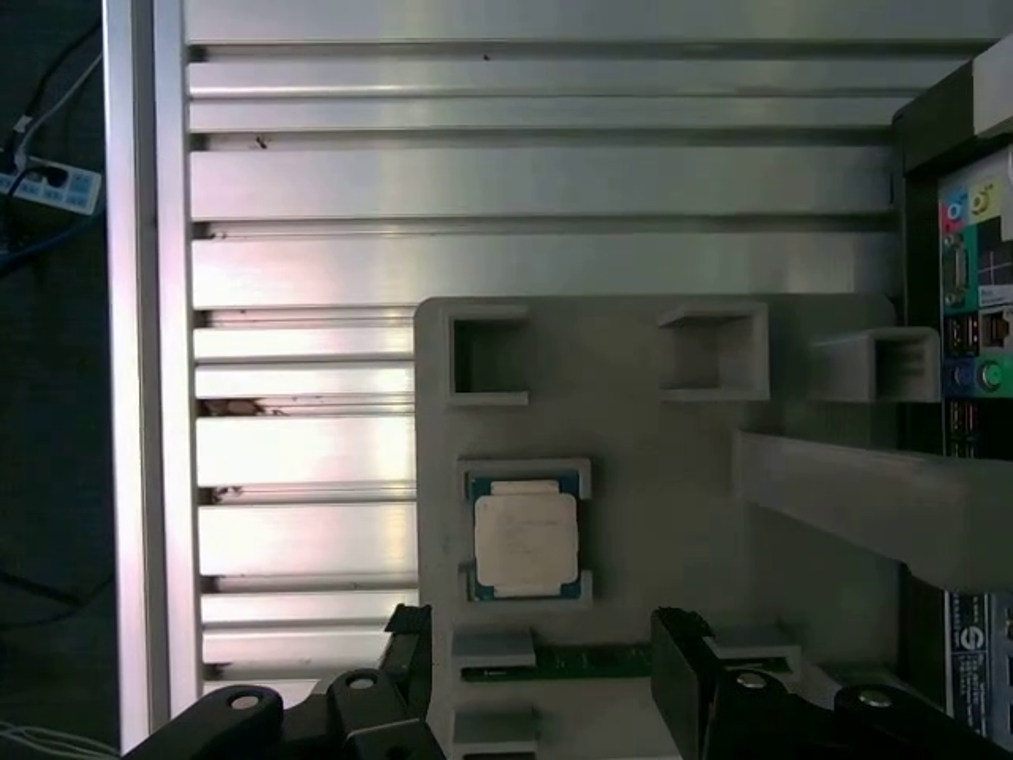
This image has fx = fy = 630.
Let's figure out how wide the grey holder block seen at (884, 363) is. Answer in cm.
2.8
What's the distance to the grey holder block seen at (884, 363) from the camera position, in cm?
25.6
